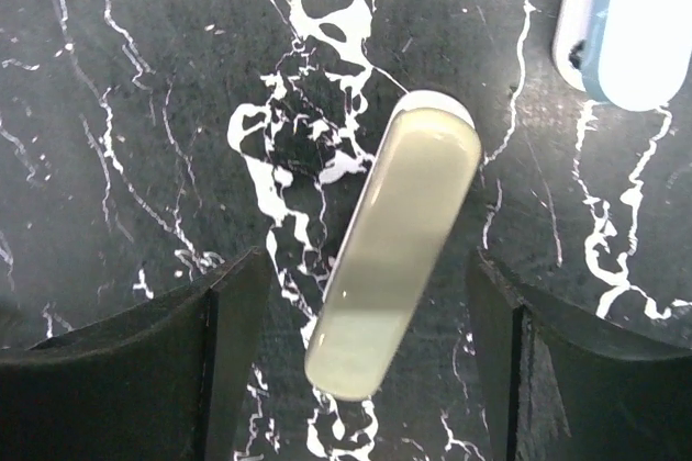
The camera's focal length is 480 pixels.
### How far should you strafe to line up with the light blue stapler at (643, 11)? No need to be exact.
Right 3 inches

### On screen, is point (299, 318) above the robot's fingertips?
No

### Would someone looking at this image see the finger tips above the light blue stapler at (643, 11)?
No

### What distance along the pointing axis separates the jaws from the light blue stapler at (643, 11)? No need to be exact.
1 inch

